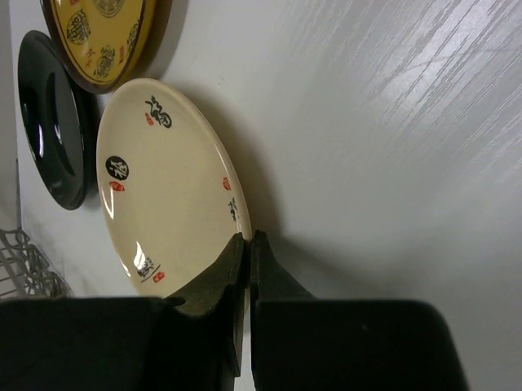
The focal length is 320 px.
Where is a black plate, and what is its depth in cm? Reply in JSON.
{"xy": [49, 122], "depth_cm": 29.2}
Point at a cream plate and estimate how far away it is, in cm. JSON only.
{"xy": [164, 187], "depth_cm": 19.2}
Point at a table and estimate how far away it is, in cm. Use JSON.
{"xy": [424, 98], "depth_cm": 9.4}
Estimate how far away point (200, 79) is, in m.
0.16
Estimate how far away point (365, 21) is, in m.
0.10
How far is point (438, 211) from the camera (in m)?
0.10
